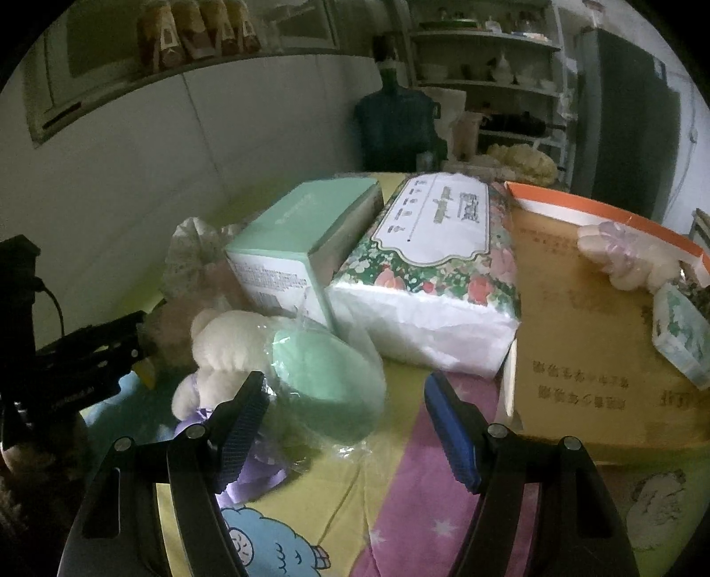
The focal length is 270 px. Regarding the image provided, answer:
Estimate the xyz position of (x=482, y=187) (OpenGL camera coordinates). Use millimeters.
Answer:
(90, 78, -157)

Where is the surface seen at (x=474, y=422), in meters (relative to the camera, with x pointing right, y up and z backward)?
(0.040, -0.038, -0.076)

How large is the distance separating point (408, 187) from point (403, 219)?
0.049 meters

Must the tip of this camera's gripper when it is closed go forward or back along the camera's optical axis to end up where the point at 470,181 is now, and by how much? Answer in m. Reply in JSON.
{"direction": "forward", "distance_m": 0.034}

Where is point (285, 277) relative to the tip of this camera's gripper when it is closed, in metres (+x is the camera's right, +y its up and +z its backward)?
(-0.033, 0.049, -0.005)

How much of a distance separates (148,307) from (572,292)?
0.399 metres

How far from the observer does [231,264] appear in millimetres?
150

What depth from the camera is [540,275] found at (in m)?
0.164

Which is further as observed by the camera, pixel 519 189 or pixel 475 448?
pixel 519 189

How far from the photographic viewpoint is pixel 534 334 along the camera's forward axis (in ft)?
0.439

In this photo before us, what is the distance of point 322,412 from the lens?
0.339ft

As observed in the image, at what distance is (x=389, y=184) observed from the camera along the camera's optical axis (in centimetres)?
32.0

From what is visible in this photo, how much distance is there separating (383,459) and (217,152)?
497 mm

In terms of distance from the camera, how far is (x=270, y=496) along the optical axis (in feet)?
0.349

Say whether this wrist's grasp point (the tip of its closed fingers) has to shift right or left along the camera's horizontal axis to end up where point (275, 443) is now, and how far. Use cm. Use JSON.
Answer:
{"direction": "left", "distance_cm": 3.5}

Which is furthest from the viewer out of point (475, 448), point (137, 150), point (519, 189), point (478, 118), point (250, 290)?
point (478, 118)

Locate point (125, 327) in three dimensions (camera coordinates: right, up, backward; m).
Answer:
(-0.199, -0.022, -0.182)

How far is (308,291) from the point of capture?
134mm

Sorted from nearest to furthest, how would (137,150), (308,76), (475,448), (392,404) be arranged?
(475,448) < (392,404) < (137,150) < (308,76)

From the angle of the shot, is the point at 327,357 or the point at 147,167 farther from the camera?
the point at 147,167

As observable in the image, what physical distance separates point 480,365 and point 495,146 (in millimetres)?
1498

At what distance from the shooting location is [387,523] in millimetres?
90

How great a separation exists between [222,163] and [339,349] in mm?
451

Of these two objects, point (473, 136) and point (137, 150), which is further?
point (473, 136)

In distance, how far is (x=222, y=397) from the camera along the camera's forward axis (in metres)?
0.112

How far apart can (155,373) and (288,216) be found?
0.492 feet

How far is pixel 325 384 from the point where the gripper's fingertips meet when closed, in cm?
2.8
